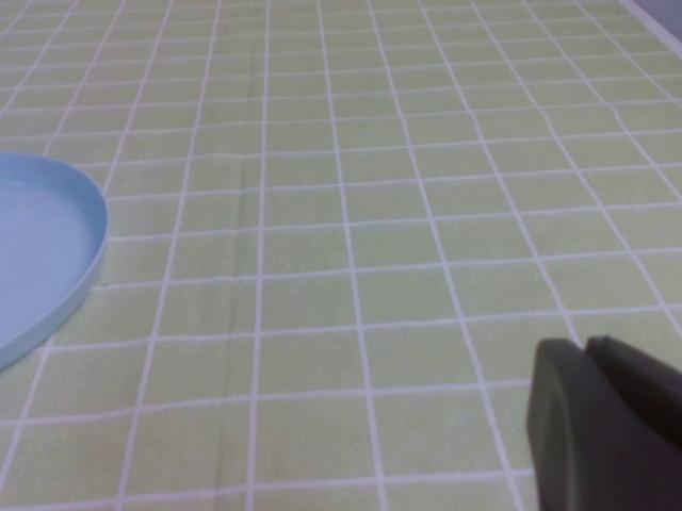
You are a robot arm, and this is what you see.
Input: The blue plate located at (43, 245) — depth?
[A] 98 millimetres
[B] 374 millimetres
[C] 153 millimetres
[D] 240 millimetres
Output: B
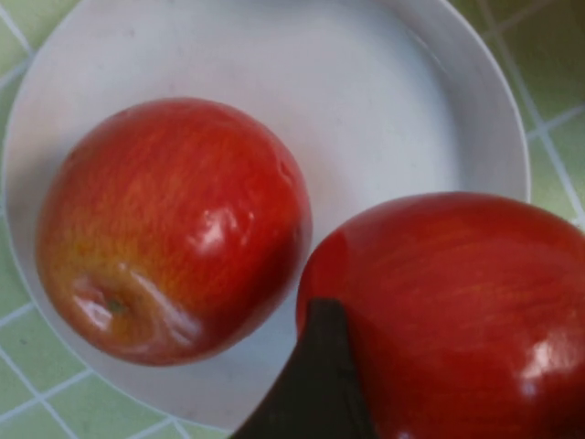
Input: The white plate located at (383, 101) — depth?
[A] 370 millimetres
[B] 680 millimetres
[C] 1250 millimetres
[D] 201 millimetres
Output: D
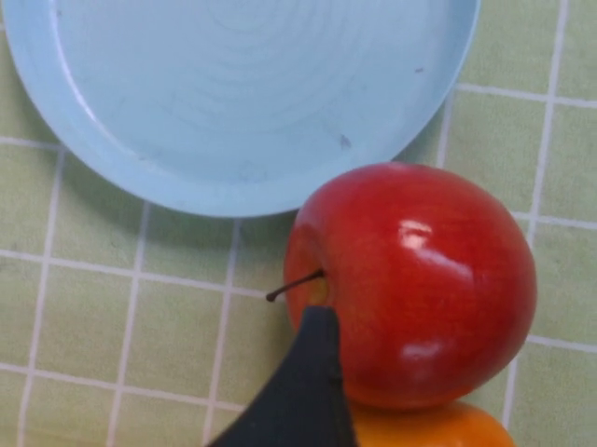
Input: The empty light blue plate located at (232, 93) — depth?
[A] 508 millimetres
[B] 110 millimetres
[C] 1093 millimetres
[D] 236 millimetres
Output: D
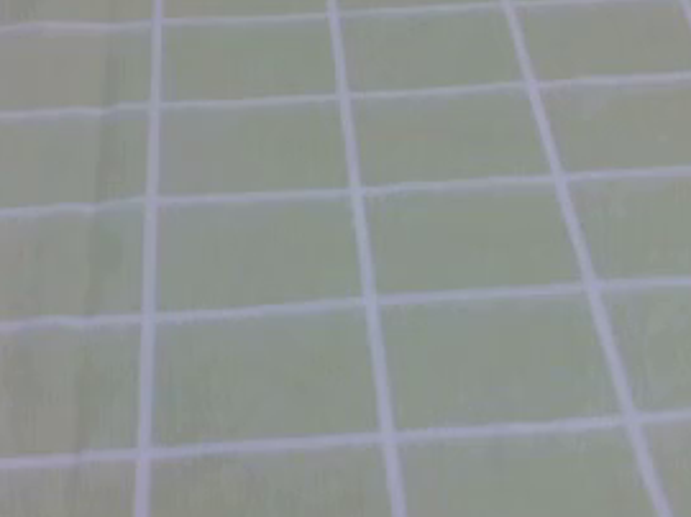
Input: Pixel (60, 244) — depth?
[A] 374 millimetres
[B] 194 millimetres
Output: A
